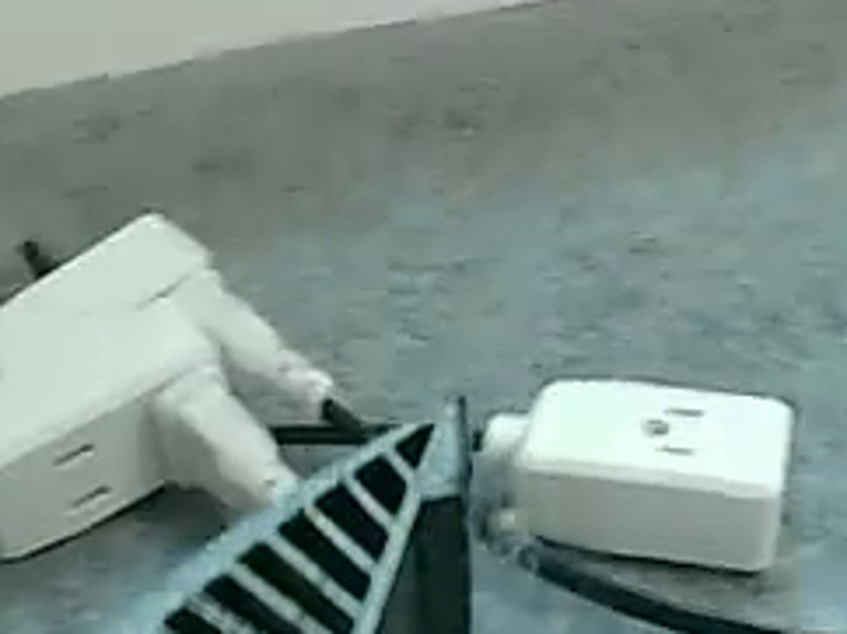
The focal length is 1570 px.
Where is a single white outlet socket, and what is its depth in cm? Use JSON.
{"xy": [649, 460], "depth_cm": 29.1}
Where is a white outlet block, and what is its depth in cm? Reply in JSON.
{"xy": [99, 390], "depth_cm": 30.6}
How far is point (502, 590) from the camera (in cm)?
29.5
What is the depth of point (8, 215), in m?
0.43
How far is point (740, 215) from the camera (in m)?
0.41
